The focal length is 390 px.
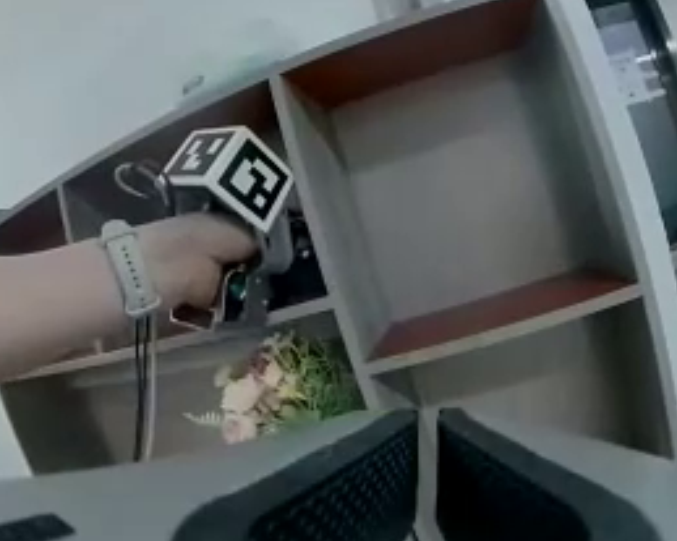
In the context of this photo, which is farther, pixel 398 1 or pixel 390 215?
pixel 390 215

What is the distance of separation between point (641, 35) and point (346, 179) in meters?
3.593

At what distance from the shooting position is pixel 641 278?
0.845ft

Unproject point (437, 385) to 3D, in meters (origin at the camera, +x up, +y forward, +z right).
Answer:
(-0.139, 0.457, 0.114)

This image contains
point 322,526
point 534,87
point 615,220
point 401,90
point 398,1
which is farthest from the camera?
point 401,90

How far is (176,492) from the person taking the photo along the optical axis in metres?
0.070

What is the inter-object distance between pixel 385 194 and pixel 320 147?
3.90 inches

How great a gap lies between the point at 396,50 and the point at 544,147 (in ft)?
0.649

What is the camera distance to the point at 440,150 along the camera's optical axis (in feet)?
1.384

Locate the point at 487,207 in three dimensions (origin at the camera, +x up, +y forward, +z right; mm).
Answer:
(69, 415, 165)

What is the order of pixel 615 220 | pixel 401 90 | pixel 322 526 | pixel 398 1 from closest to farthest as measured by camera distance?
pixel 322 526, pixel 615 220, pixel 398 1, pixel 401 90

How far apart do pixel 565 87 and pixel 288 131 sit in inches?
9.95

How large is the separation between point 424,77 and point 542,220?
0.710ft

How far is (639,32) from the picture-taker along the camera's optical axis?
7.545ft

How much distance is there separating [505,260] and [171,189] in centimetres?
34.3

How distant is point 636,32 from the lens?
2.309m

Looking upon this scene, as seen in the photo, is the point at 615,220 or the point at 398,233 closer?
the point at 615,220

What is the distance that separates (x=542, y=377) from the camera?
16.50 inches

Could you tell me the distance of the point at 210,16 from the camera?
0.489 meters

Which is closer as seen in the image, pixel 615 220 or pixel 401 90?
pixel 615 220

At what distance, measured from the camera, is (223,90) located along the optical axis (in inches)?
14.02

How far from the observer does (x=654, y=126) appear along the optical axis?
2.394 metres

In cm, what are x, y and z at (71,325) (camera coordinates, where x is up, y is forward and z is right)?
(-4.3, 27.4, -19.3)
